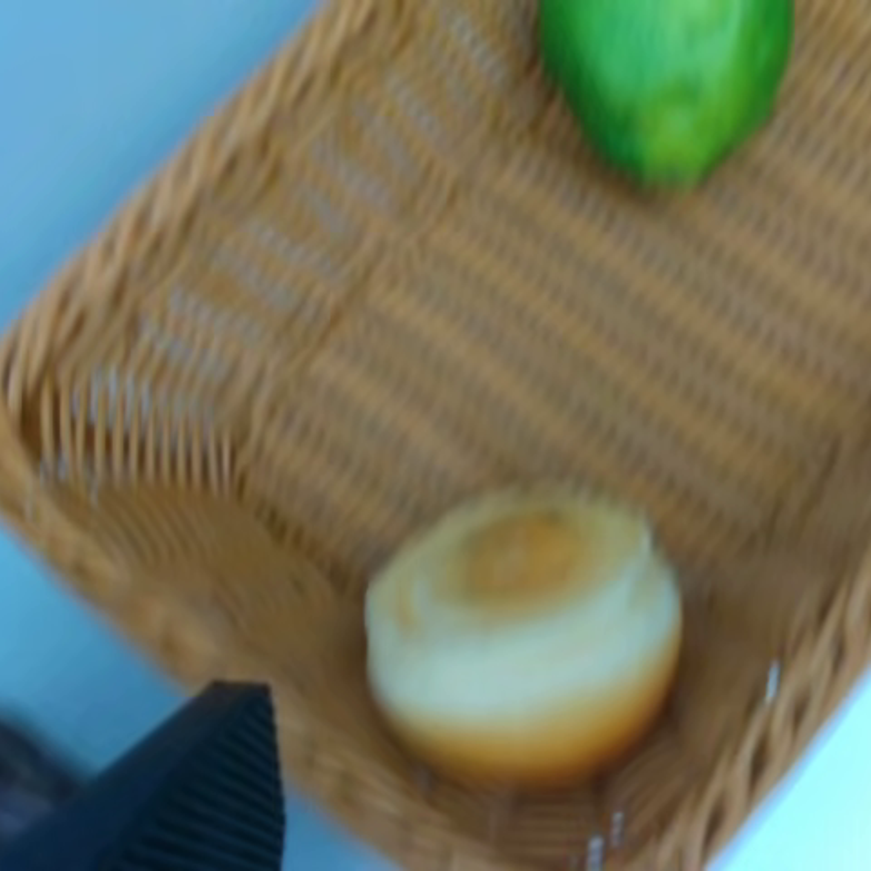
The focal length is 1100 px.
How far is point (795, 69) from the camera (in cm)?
30.2
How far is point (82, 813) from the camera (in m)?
0.085
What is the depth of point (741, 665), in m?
0.231
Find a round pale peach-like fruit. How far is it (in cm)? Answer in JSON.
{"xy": [525, 634], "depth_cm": 22.8}
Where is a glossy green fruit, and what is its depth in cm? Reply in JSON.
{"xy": [666, 73], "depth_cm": 25.1}
